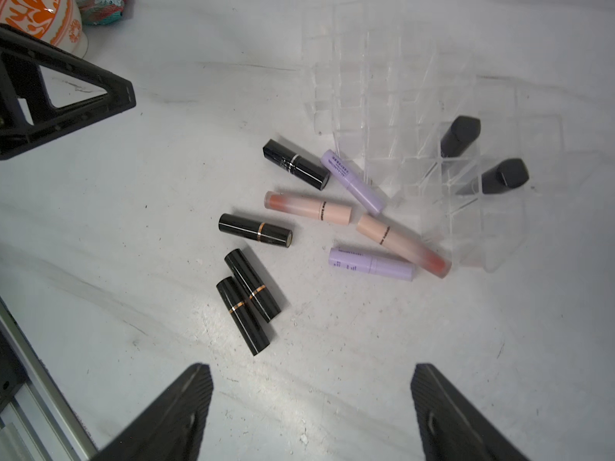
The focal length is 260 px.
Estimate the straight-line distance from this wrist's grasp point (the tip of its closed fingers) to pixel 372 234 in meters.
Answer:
0.174

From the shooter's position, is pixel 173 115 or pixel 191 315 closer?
pixel 191 315

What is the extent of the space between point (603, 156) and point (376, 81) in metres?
0.221

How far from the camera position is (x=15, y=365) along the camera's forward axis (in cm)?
32.6

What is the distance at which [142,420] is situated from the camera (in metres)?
0.068

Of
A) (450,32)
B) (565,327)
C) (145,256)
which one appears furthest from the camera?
(145,256)

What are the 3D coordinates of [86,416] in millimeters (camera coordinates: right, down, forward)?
(-259, 203, 305)

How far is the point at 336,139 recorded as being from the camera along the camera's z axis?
279 millimetres

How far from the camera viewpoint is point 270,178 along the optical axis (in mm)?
294

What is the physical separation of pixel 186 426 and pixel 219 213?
0.243m

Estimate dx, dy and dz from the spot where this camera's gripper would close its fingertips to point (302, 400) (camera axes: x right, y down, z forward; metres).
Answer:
(-0.007, 0.109, 0.165)

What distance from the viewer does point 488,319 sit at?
0.774 feet

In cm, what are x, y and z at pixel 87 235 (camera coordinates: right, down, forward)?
(-28.1, 0.6, 33.3)

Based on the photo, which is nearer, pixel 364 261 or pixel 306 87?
pixel 364 261

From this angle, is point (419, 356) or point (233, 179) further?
point (233, 179)

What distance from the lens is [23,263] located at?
34.9 cm

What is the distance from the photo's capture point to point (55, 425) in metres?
0.313

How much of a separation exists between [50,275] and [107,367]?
5.53 inches

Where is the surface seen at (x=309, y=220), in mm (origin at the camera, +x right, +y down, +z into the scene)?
(3, -10, 280)

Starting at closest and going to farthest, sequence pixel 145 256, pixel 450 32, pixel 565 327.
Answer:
1. pixel 565 327
2. pixel 450 32
3. pixel 145 256

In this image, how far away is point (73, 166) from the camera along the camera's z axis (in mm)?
350

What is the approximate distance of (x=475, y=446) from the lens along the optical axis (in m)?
0.061

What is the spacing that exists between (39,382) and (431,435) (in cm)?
45.7

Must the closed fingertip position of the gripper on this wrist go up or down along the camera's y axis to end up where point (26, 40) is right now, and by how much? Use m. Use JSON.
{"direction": "up", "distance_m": 0.137}

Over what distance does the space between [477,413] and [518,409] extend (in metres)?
0.231

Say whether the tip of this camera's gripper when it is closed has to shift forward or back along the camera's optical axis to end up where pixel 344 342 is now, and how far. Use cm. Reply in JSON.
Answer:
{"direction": "forward", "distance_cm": 16.3}

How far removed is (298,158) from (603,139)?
11.22 inches
